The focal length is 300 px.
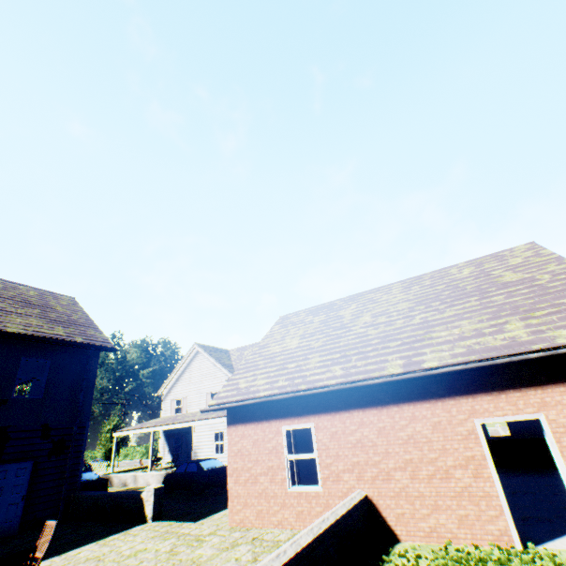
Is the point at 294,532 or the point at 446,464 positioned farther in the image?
the point at 294,532

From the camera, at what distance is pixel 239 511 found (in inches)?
338

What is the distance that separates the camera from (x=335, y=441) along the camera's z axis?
782 cm

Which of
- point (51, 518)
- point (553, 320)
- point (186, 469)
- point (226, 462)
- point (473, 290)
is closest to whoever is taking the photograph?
point (553, 320)

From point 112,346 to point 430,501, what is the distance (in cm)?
1520

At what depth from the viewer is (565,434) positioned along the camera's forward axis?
5658mm

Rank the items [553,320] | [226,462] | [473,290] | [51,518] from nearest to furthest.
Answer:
[553,320] → [473,290] → [51,518] → [226,462]

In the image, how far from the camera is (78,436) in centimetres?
1334

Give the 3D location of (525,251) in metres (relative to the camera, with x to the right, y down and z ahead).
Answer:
(8.83, -1.11, 10.74)

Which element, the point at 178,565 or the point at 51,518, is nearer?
the point at 178,565

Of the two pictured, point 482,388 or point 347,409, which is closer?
point 482,388

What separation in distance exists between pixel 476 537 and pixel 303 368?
5429 mm

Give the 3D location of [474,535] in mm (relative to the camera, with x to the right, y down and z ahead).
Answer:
(3830, 5053, 5874)

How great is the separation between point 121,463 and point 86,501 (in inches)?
2626

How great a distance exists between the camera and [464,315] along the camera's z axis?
8.48 m

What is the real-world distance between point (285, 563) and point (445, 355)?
17.7ft

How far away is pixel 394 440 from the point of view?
7.13 m

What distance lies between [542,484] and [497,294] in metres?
6.39

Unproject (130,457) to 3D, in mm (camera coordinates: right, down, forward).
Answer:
(-35907, 41546, 71435)

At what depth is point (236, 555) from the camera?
650 cm

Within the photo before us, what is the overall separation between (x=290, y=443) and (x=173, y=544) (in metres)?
5.65

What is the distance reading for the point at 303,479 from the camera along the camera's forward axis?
12094 millimetres

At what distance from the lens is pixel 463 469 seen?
629 cm
